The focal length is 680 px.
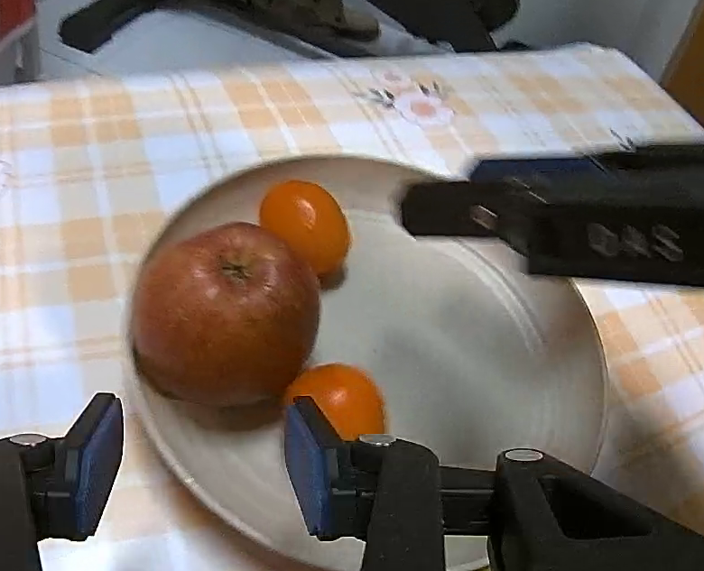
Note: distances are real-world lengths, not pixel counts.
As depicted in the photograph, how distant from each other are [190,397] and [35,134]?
0.191m

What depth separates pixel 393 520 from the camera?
0.277 ft

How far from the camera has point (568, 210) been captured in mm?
159

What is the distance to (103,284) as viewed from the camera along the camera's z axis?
0.893 feet

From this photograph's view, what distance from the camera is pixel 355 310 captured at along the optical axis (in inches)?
11.41

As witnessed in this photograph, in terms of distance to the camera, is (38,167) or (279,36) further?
(279,36)

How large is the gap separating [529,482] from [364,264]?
216 millimetres

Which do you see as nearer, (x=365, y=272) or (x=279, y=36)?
(x=365, y=272)

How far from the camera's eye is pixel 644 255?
0.150 meters

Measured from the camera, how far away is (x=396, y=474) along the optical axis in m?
0.099

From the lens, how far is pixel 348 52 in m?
1.331

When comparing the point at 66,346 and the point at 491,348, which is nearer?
the point at 66,346

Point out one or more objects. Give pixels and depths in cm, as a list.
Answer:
- cream plate [467, 354]: 29.2 cm
- apple [226, 313]: 20.9 cm

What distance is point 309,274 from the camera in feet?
0.755

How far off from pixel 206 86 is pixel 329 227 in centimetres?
16.0

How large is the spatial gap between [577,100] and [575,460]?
1.036 feet

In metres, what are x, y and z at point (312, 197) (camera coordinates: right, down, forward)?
(-0.016, -0.037, 0.283)

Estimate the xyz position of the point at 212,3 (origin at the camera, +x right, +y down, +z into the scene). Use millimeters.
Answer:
(-282, -609, 1342)
